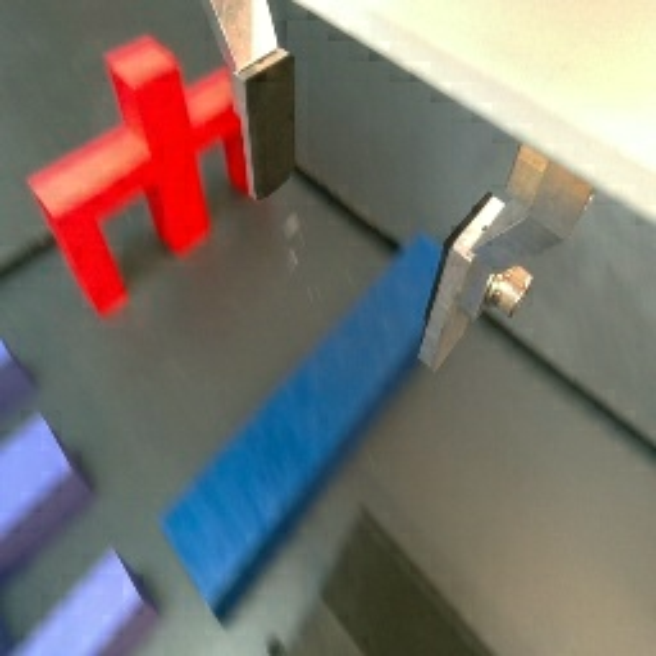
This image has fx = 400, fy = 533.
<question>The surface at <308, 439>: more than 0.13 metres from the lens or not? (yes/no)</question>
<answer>yes</answer>
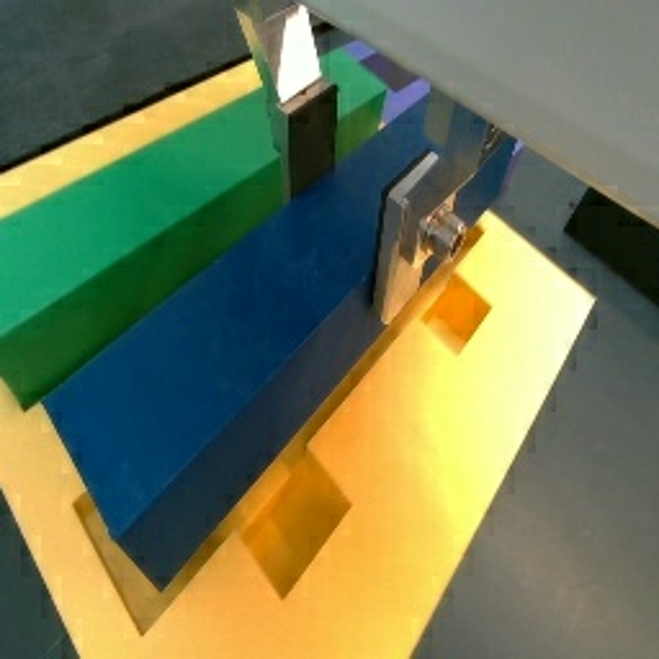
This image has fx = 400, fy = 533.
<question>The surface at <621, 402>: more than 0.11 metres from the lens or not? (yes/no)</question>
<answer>yes</answer>
